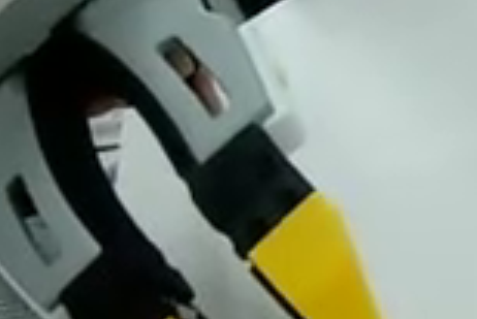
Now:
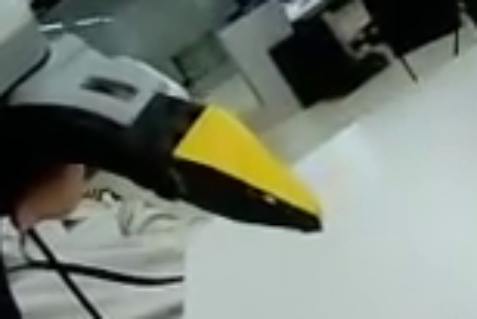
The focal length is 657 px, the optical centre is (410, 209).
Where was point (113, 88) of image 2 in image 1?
moved
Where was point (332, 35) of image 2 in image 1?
out of view
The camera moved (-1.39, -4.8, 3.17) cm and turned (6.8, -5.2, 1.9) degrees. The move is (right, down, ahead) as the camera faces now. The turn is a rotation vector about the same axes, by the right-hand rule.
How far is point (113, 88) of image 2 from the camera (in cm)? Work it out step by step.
In image 1: it moved, so can't triangulate
Depth ≈ 19.4 cm
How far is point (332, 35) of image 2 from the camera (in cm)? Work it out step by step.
In image 1: out of view, so can't triangulate
Depth ≈ 320.3 cm
